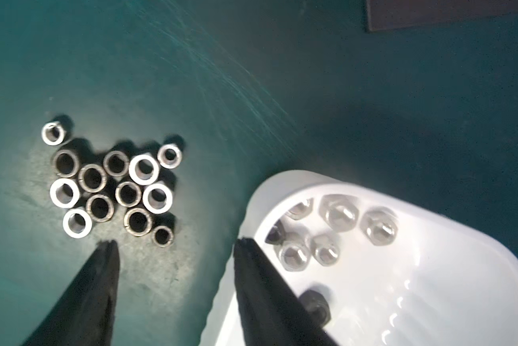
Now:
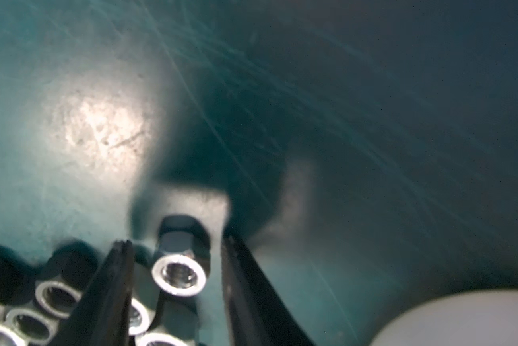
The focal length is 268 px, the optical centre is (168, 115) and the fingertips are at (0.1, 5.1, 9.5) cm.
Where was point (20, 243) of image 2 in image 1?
[96, 140]
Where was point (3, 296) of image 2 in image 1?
[81, 161]
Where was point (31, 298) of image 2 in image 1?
[99, 161]
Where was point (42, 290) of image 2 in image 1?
[109, 156]
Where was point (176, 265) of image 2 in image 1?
[169, 150]
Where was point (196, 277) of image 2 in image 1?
[177, 157]
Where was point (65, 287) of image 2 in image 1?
[122, 155]
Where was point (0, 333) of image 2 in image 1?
[65, 186]
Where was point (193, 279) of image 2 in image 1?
[176, 158]
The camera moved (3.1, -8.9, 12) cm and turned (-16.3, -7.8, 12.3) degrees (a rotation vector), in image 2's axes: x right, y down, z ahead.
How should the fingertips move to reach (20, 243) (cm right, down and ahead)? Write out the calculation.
In image 1: (96, 140)
Lens distortion: small
Corrected for the turn = (96, 140) rotated by (16.3, 7.8, -12.3) degrees = (132, 75)
Shift in y = 75 - 243 = -168 px
Pixels from centre = 75 - 115 = -40 px
Depth = (focal length * move down - pixels from centre * move ahead) / shift = (268 * (-8.9) - (-40) * 12) / (-168) = (-2385.2 - (-480)) / (-168) = -1905.2 / (-168) = 11.3 cm
Right of the camera ~ -6.2 cm
Down from the camera ~ 5.1 cm
From the fingertips = (right, down, depth) - fingertips = (-6.2, 5.1, 11.3) - (0.1, 5.1, 9.5) = (-6.3, 0.0, 1.8) cm
Is that point where the fingertips would close? no
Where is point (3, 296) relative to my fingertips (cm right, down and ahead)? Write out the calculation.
In image 1: (81, 161)
Lens distortion: small
Corrected for the turn = (81, 161) rotated by (16.3, 7.8, -12.3) degrees = (124, 97)
Shift in y = 97 - 296 = -199 px
Pixels from centre = 97 - 115 = -18 px
Depth = (focal length * move down - pixels from centre * move ahead) / shift = (268 * (-8.9) - (-18) * 12) / (-199) = (-2385.2 - (-216)) / (-199) = -2169.2 / (-199) = 10.9 cm
Right of the camera ~ -6.8 cm
Down from the camera ~ 6.9 cm
From the fingertips = (right, down, depth) - fingertips = (-6.8, 6.9, 10.9) - (0.1, 5.1, 9.5) = (-6.9, 1.8, 1.4) cm
Is that point where the fingertips would close? no
